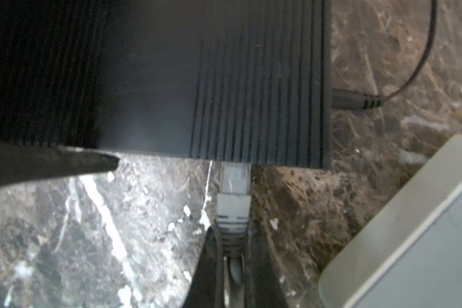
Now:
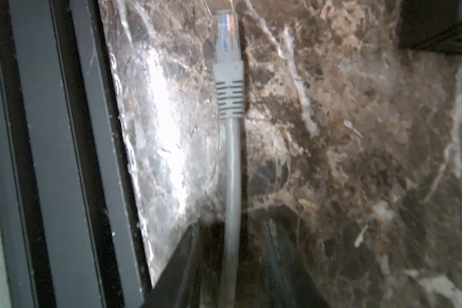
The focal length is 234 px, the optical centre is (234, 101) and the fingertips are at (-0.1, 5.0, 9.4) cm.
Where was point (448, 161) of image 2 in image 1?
[69, 211]
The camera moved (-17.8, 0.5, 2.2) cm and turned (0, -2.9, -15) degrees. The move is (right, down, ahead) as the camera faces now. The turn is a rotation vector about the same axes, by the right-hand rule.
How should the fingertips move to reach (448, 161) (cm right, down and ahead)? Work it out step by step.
Match in image 1: (69, 211)
Lens distortion: small
With the camera's turn undone = (69, 211) rotated by (0, 2.9, 15) degrees = (64, 164)
Disparity in x = 64 - 448 = -384 px
Pixels from centre = 64 - 234 = -170 px
Depth = (focal length · move right - pixels from centre · move ahead) / disparity = (234 · (-17.8) - (-170) · 2.2) / (-384) = (-4165.2 - (-374)) / (-384) = -3791.2 / (-384) = 9.9 cm
Right of the camera = (x - centre x) · depth / focal length = (448 - 234) · 9.9 / 234 = 9.1 cm
Down from the camera = (y - centre y) · depth / focal length = (161 - 101) · 9.9 / 234 = 2.5 cm
From the fingertips = (right, down, depth) - fingertips = (9.1, 2.5, 9.9) - (-0.1, 5.0, 9.4) = (9.2, -2.5, 0.5) cm
Is that point where the fingertips would close? no
